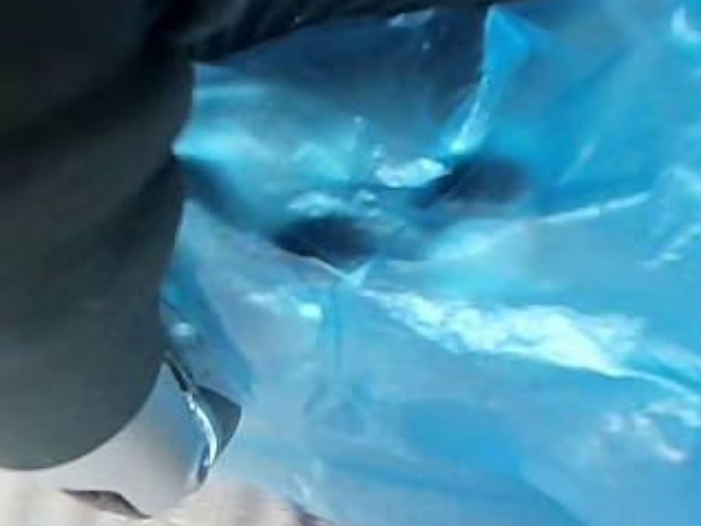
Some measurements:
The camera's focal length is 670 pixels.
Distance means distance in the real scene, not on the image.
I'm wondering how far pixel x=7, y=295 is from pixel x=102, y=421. The estimated distance from pixel x=7, y=295 to pixel x=102, y=421 is 1.5in.
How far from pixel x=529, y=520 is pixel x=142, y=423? Measured point to point, pixel x=142, y=423 and pixel x=529, y=520 are 3.8in apart.
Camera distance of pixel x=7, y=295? Pixel x=7, y=295 is at a depth of 2.3in.
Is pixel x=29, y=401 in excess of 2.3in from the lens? Yes
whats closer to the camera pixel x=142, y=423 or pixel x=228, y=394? Of the two, pixel x=142, y=423 and pixel x=228, y=394, the one nearest the camera is pixel x=142, y=423.
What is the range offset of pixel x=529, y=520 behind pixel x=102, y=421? The front-to-back separation from pixel x=102, y=421 back to pixel x=529, y=520 is 2.6in.
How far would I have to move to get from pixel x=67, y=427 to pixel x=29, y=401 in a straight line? The straight-line distance between pixel x=67, y=427 and pixel x=29, y=401 is 0.5in.
